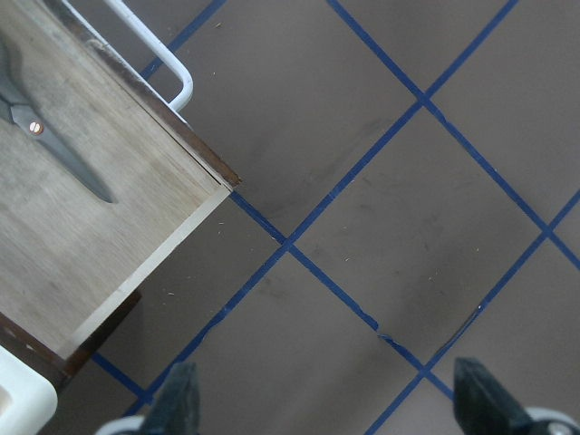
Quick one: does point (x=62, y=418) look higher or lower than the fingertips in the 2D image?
lower
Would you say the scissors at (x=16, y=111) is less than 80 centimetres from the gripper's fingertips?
yes
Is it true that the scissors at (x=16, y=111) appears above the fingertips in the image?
yes
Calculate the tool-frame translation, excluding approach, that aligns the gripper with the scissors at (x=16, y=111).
23.3 centimetres to the left / 12.5 centimetres up
